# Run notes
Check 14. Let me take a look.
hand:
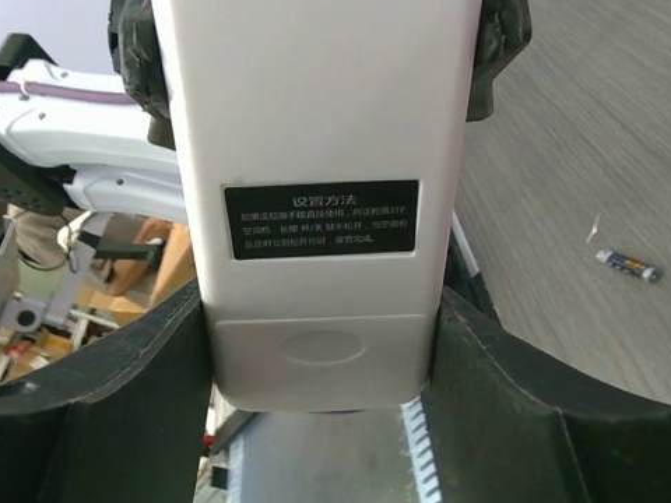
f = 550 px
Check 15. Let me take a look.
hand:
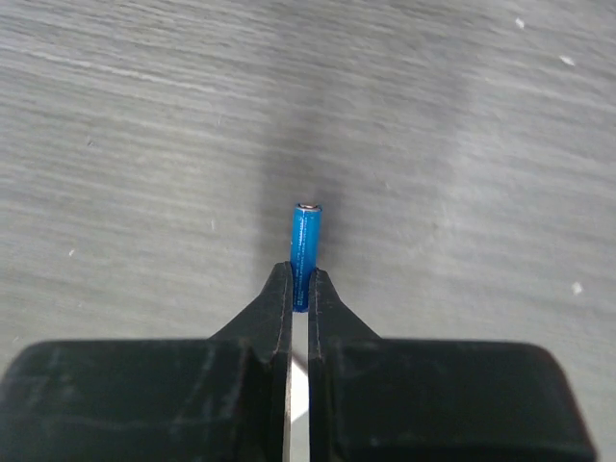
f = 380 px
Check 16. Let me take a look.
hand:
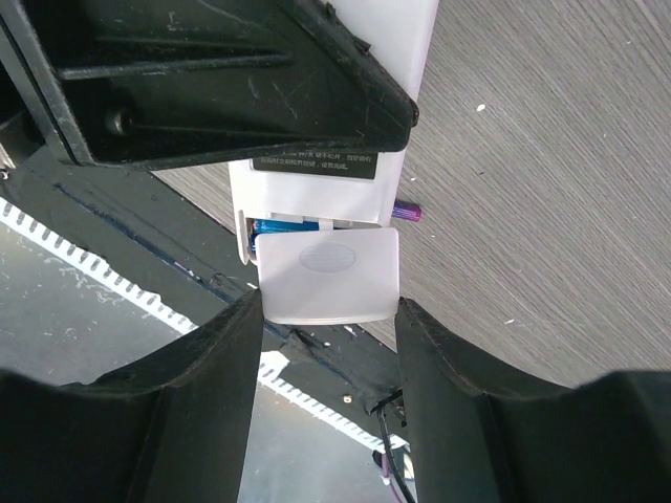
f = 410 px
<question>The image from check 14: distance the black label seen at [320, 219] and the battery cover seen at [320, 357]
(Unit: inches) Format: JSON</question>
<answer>{"value_in": 1.4}</answer>
